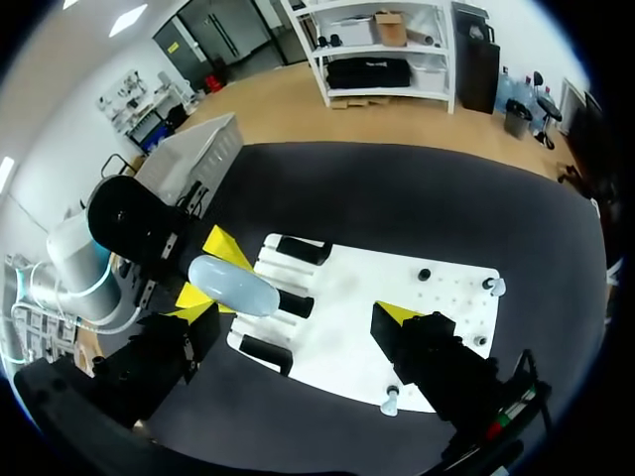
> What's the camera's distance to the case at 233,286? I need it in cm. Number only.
10.8
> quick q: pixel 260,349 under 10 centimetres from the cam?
no
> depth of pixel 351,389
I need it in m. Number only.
0.160
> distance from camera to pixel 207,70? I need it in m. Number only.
2.995
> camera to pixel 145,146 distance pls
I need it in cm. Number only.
257.4
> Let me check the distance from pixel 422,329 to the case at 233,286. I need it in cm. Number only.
9.4
